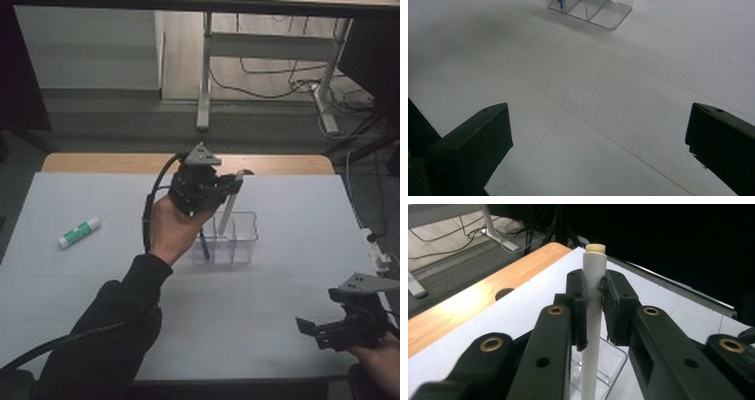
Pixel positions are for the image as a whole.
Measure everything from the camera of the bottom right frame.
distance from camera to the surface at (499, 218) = 196 cm
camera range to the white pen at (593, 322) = 11 cm
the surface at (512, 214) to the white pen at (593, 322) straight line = 174 cm
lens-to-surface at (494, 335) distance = 7 cm
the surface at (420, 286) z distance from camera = 113 cm
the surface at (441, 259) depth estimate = 139 cm
